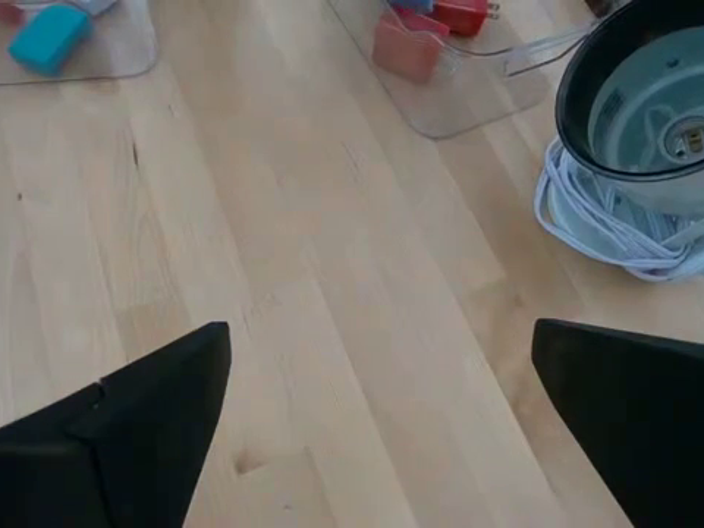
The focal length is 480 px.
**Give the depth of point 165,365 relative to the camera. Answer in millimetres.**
Roughly 81 millimetres.

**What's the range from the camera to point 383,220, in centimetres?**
I'd estimate 38.0 centimetres.

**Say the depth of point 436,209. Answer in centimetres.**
I'd say 39.0 centimetres.

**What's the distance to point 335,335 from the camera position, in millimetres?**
341 millimetres from the camera.

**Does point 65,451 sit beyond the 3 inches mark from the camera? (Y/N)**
N

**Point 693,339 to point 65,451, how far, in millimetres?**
approx 438 millimetres

